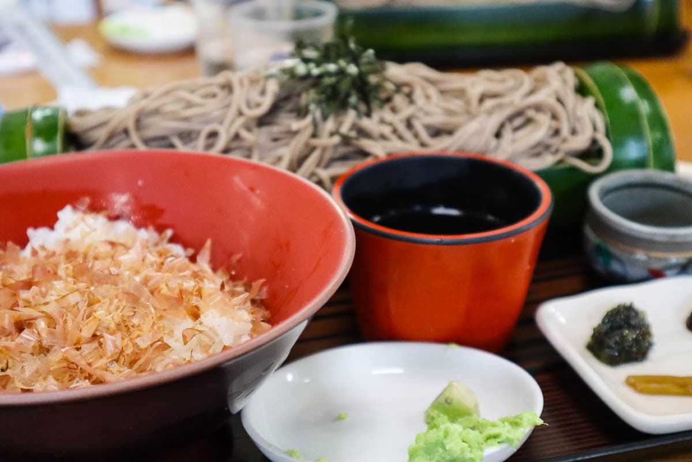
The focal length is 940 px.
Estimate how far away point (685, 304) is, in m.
0.41
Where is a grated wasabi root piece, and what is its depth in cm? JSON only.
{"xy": [455, 402], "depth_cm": 34.4}
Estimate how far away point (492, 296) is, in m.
0.38
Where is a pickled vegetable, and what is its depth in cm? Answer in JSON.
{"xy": [621, 336], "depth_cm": 37.5}
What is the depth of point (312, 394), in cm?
36.4
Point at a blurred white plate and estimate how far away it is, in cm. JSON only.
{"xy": [151, 29], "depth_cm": 79.3}
